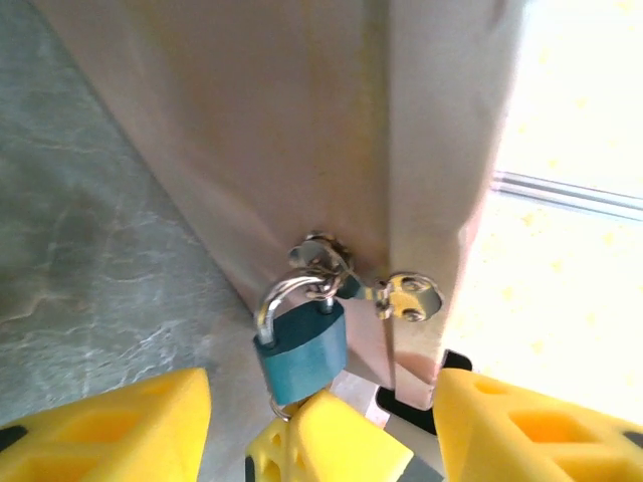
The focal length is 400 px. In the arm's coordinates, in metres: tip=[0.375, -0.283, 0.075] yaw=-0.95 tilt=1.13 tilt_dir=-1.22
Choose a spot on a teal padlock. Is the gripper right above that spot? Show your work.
Teal padlock: pixel (299, 351)
Going straight down, the gripper lands at: (263, 362)
Gap right in the image ≈ 0.007 m
Gap up in the image ≈ -0.001 m
Image right, in the arm's axes = (cos(yaw), sin(yaw)) = (cos(-0.95), sin(-0.95)) = (0.582, -0.813)
Image up, in the arm's axes = (-sin(yaw), cos(yaw)) = (0.813, 0.582)
Move = gap right × image right + gap up × image up = 0.007 × (0.582, -0.813) + (-0.001) × (0.813, 0.582) = (0.003, -0.006) m
Goal = tip + move = (0.375, -0.283) + (0.003, -0.006) = (0.378, -0.289) m
Length of the move = √(0.003² + (-0.006)²) = 0.007 m
Lined up (within 0.02 m)? 0.007 < 0.02, so yes
